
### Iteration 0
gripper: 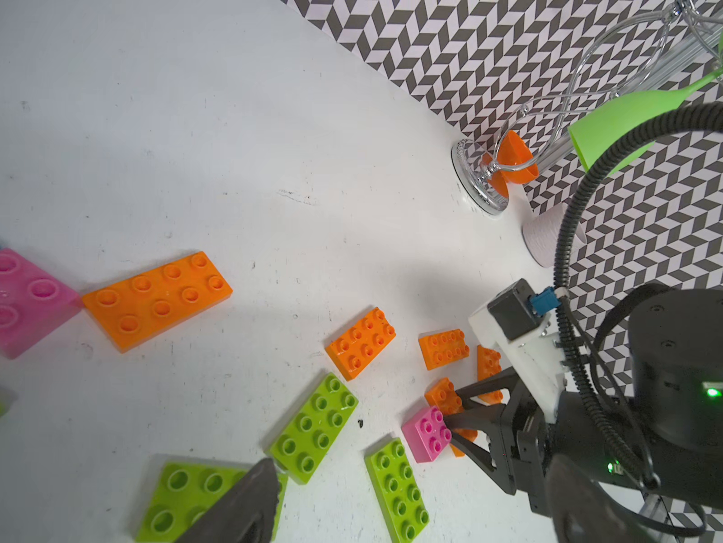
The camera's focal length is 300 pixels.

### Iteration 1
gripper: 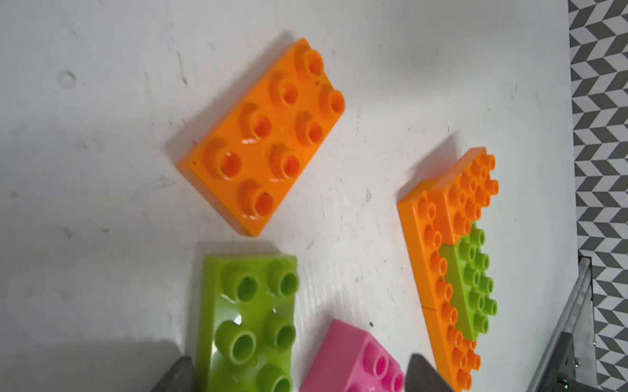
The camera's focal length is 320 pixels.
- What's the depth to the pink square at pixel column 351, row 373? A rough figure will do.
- 12 centimetres
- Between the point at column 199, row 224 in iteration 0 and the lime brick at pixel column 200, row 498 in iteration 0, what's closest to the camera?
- the lime brick at pixel column 200, row 498 in iteration 0
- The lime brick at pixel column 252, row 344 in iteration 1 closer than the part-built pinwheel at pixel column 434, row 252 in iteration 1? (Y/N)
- Y
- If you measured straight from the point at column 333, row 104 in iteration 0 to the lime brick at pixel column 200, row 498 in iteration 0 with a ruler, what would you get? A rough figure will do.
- 39 centimetres
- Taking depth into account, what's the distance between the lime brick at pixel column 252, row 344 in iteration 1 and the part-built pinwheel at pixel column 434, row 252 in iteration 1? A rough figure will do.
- 12 centimetres
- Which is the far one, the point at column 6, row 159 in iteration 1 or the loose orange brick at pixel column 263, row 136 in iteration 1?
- the loose orange brick at pixel column 263, row 136 in iteration 1
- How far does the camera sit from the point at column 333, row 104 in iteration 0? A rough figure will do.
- 39 centimetres
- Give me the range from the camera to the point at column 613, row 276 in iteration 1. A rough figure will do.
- 62 centimetres
